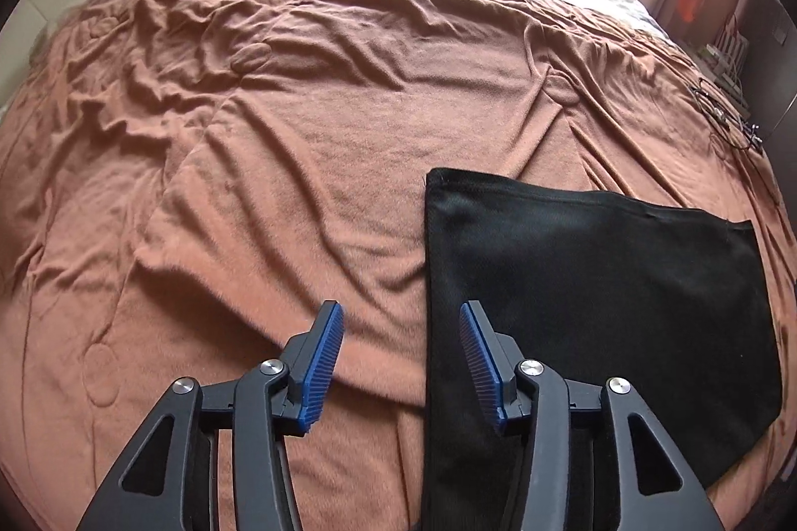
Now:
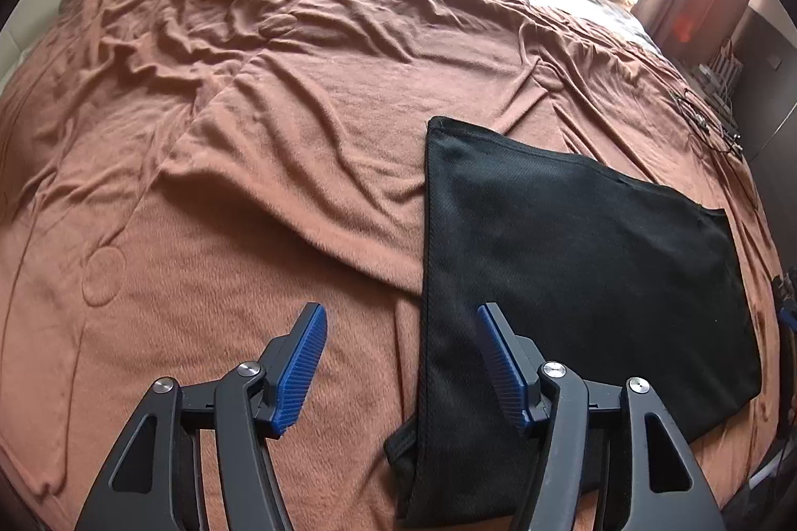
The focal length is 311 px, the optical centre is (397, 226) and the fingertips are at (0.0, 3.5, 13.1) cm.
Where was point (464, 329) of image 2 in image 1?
[471, 440]
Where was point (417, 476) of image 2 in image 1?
out of view
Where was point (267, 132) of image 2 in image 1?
[241, 206]
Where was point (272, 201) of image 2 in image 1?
[249, 306]
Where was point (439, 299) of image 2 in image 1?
[444, 408]
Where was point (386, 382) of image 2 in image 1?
[390, 492]
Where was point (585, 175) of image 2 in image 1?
[610, 219]
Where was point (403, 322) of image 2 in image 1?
[406, 437]
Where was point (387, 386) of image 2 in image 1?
[392, 496]
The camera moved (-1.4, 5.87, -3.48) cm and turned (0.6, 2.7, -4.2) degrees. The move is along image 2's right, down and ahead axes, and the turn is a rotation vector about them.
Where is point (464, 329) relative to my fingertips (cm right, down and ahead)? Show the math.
In image 1: (471, 440)
Lens distortion: too large to triangulate
Depth ≈ 16.7 cm
Right of the camera ≈ 3.8 cm
Down from the camera ≈ 5.8 cm
Offset = (right, down, depth) - fingertips = (3.8, 5.8, 16.7) - (0.0, 3.5, 13.1) = (3.8, 2.3, 3.6) cm
Is that point where the fingertips would close? no
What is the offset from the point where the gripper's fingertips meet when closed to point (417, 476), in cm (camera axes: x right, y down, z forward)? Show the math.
In image 1: out of view, so can't triangulate
Depth ≈ 12.0 cm
Right of the camera ≈ 1.0 cm
Down from the camera ≈ 12.7 cm
Offset = (right, down, depth) - fingertips = (1.0, 12.7, 12.0) - (0.0, 3.5, 13.1) = (1.0, 9.2, -1.1) cm
Is that point where the fingertips would close? no
